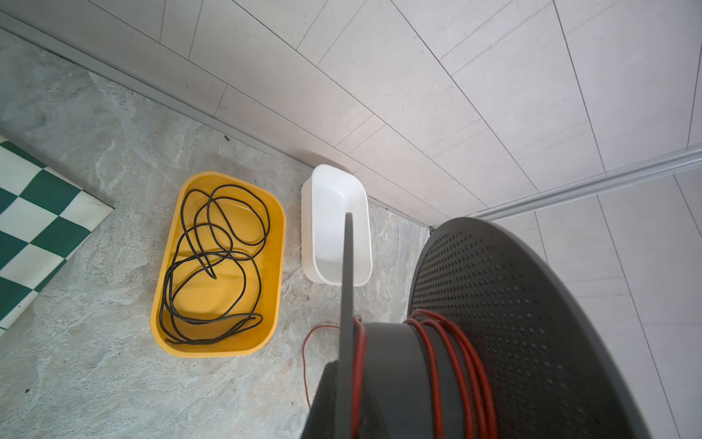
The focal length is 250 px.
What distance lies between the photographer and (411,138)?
1.741 ft

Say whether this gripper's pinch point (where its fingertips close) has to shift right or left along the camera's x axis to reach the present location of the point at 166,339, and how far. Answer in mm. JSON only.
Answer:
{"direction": "left", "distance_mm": 216}

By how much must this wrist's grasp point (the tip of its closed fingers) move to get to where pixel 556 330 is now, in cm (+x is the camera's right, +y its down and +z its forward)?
(6.6, -2.4, -2.1)

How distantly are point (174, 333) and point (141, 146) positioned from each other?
0.268m

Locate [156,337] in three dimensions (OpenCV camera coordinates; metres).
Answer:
(-0.213, 0.113, 0.287)

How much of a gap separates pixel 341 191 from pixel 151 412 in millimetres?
504

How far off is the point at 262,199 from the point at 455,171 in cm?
49.1

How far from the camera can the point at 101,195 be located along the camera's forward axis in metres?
0.334

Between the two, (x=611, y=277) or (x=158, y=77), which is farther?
(x=611, y=277)

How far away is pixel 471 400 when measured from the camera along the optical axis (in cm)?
9.7

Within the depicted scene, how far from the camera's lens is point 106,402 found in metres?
0.293

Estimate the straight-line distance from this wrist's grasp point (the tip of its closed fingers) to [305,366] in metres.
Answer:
0.421

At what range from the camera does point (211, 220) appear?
16.24 inches

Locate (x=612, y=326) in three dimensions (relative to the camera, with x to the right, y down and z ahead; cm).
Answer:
(64.3, 20.2, 57.1)

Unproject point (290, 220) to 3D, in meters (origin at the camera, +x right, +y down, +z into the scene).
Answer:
(-0.103, -0.027, 0.521)

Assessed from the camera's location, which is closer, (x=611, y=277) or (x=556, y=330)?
(x=556, y=330)

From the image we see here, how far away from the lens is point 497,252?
99 millimetres

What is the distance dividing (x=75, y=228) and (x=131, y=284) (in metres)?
0.088

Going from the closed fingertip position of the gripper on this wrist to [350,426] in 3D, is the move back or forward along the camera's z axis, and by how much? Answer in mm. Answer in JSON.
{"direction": "back", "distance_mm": 32}

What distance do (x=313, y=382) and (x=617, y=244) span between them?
0.774 meters

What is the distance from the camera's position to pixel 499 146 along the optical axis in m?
0.542

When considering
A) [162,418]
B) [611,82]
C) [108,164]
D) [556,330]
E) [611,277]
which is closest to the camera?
[556,330]

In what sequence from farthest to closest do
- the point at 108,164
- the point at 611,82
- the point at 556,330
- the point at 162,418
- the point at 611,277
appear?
the point at 611,277 → the point at 611,82 → the point at 108,164 → the point at 162,418 → the point at 556,330

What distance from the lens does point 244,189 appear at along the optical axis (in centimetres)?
40.6

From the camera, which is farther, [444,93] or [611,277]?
[611,277]

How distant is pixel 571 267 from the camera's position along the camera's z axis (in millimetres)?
645

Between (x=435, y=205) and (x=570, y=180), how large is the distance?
0.339 meters
